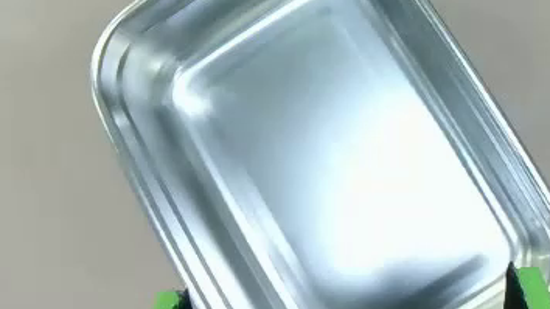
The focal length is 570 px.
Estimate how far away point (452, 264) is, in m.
0.237
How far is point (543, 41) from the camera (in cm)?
24.4
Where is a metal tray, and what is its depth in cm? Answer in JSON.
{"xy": [336, 184], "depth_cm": 24.8}
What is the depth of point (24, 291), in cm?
26.5
